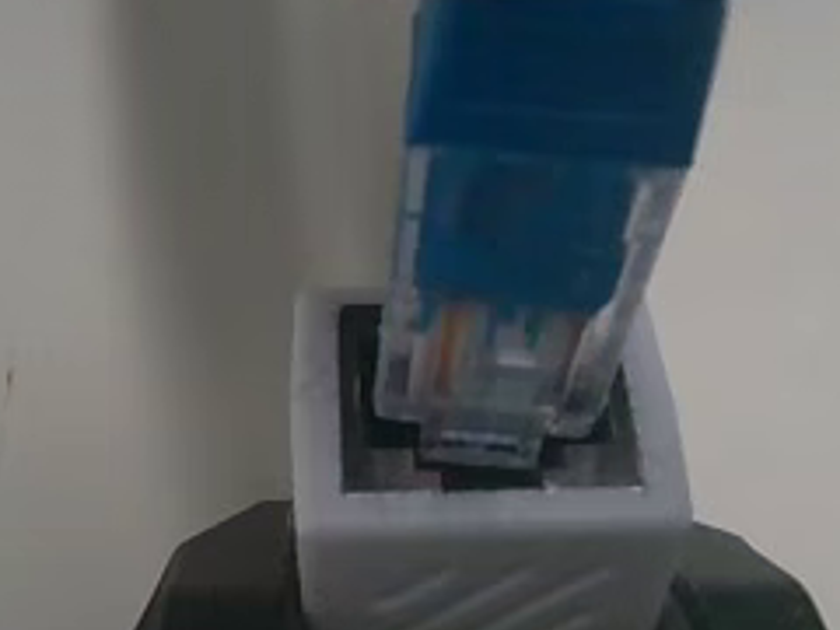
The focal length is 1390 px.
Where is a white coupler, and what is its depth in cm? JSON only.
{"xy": [491, 593], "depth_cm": 7.6}
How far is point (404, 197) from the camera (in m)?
0.065
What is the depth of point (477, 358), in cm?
7.0
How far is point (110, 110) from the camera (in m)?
0.130
